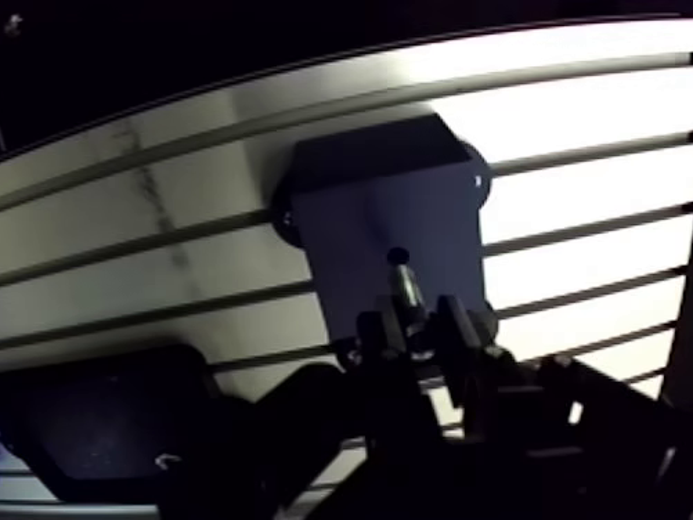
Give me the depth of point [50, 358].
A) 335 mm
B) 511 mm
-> A)
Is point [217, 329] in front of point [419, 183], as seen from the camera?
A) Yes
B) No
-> B)
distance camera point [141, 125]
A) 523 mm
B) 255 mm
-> B)
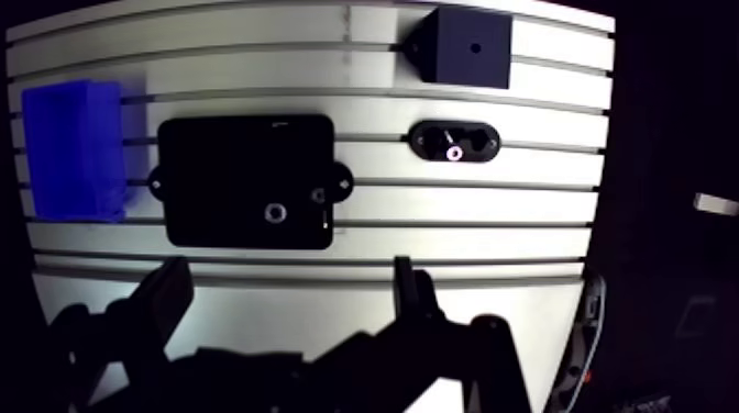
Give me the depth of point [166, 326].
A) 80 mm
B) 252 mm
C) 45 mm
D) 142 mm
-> D)
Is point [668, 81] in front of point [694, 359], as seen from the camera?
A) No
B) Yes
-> B)
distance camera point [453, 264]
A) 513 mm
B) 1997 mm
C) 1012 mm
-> A)
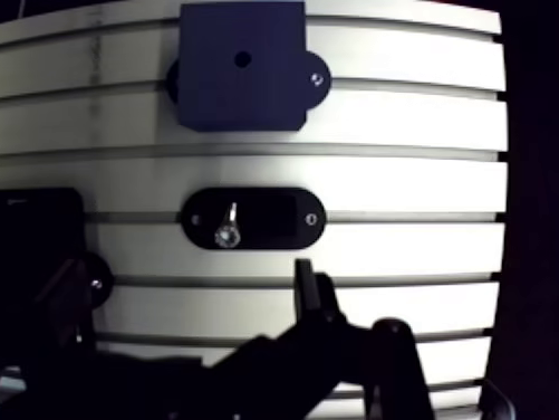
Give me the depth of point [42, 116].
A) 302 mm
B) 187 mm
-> A)
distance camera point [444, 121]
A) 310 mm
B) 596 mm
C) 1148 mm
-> A)
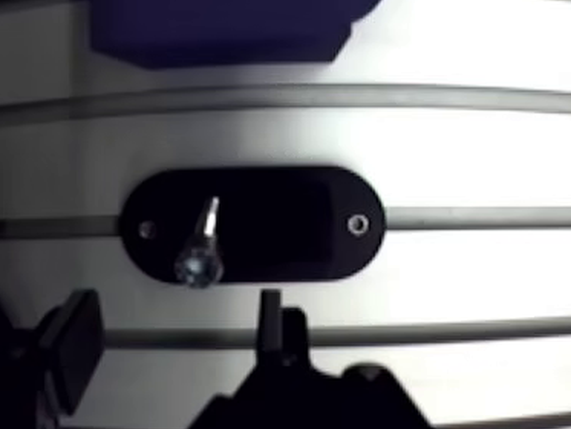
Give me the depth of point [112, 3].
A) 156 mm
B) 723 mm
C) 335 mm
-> A)
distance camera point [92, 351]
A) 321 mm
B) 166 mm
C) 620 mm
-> B)
